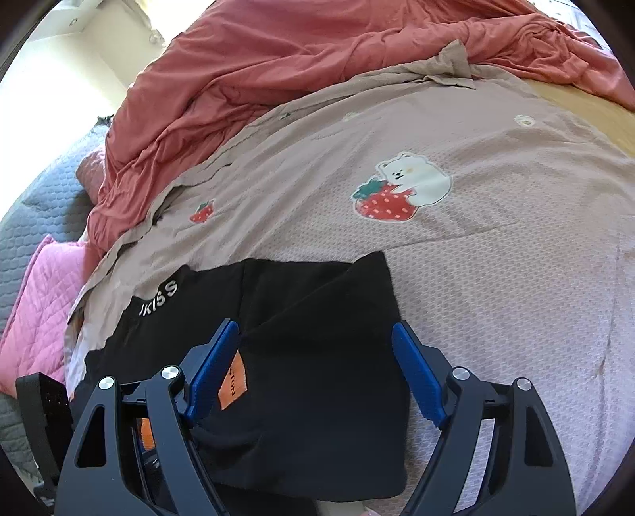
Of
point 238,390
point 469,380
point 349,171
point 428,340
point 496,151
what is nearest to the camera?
point 469,380

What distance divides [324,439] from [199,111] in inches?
23.41

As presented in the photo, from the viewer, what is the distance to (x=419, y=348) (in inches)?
3.46

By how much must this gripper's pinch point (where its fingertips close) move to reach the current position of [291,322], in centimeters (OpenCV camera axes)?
(-1.7, 0.5, 3.2)

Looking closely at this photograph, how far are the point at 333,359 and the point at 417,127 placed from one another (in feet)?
0.91

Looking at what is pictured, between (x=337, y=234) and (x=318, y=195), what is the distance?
6.5cm

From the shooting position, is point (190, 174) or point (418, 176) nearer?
point (418, 176)

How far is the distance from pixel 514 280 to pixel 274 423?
18.2 centimetres

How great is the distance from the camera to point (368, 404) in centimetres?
11.7

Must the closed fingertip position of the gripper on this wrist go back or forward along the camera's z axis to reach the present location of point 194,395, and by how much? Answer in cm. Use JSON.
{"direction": "back", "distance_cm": 6.5}

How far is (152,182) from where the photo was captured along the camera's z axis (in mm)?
464

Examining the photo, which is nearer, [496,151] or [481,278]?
[481,278]

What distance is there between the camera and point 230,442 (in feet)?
0.41

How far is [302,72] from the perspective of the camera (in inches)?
14.28

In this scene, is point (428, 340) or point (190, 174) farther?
point (190, 174)

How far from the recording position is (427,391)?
70 millimetres

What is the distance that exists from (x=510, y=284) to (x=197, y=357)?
0.594 ft

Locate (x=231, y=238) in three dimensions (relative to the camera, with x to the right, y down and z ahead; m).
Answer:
(-0.105, -0.028, 0.294)

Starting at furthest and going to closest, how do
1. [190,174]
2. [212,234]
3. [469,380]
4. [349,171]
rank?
1. [190,174]
2. [212,234]
3. [349,171]
4. [469,380]

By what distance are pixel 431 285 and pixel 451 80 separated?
408 millimetres

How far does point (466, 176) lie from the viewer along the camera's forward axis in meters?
0.18

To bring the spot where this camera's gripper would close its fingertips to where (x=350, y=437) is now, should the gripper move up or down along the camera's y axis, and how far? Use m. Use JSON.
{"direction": "down", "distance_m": 0.059}

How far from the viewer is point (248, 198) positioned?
31.9 centimetres

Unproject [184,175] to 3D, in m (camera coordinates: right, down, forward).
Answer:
(-0.281, -0.183, 0.446)

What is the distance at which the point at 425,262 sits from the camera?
0.533 feet

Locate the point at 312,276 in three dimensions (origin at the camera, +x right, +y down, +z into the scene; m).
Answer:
(-0.002, 0.013, 0.197)

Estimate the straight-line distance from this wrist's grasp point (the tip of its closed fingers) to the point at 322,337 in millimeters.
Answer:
25
